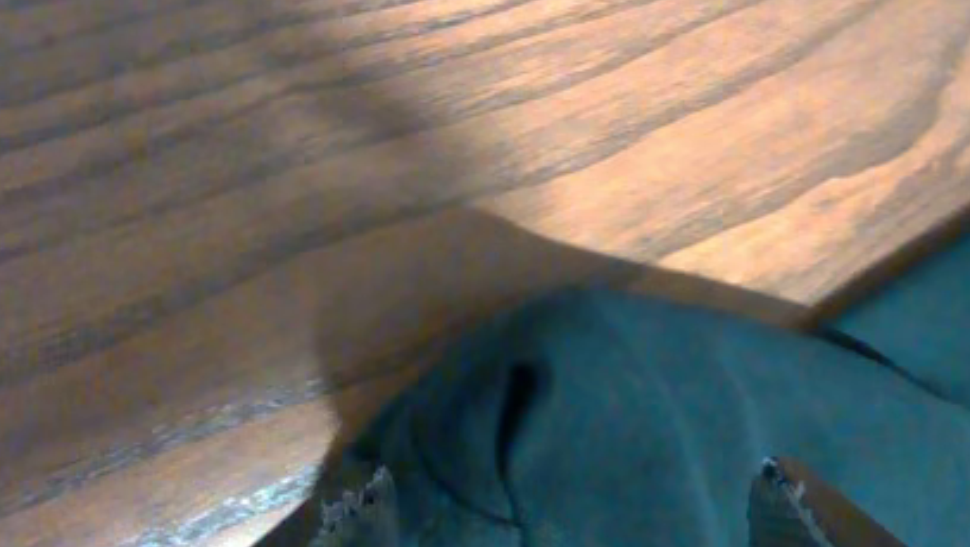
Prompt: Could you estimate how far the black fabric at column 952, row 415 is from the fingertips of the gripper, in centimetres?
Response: 13.5

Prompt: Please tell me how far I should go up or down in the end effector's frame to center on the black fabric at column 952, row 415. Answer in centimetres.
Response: down by 5.4

